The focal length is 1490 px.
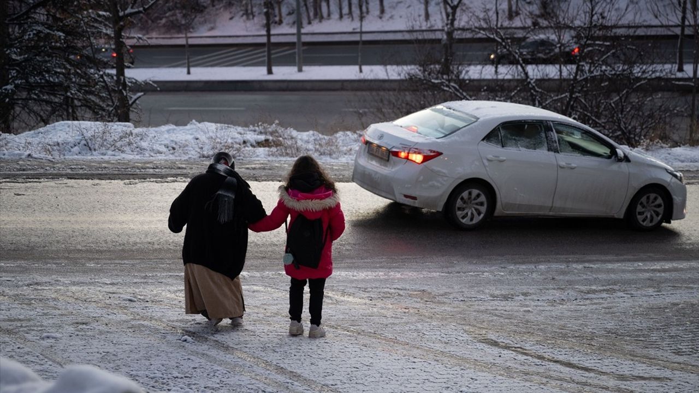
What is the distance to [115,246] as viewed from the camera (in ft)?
51.7

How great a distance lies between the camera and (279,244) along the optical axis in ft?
54.1

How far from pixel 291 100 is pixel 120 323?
111ft

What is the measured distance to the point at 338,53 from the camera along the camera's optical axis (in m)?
67.6

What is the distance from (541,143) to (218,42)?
60758mm

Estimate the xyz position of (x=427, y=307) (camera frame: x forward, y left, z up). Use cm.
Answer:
(1265, -66, -94)

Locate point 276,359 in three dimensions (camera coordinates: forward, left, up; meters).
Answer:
(9.92, 0.49, -1.09)

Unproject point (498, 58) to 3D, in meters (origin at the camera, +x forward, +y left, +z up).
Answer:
(32.59, -3.24, 3.02)

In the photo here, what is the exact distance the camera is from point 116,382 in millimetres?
3070

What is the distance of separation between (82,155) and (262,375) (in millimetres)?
16612

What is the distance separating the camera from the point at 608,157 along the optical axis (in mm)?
18750

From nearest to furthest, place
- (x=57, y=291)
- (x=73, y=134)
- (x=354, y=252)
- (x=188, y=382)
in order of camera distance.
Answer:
(x=188, y=382) → (x=57, y=291) → (x=354, y=252) → (x=73, y=134)

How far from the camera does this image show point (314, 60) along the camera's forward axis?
63.6 meters

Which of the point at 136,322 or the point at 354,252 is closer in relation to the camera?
the point at 136,322

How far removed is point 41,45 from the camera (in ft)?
106

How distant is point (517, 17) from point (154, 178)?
172 ft

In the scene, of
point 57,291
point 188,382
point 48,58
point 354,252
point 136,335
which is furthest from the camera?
point 48,58

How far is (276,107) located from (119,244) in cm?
2585

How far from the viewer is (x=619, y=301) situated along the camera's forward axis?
44.2ft

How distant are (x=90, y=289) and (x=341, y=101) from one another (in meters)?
31.4

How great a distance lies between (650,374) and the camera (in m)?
10.2

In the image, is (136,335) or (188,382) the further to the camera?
(136,335)

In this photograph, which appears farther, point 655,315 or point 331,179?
point 655,315
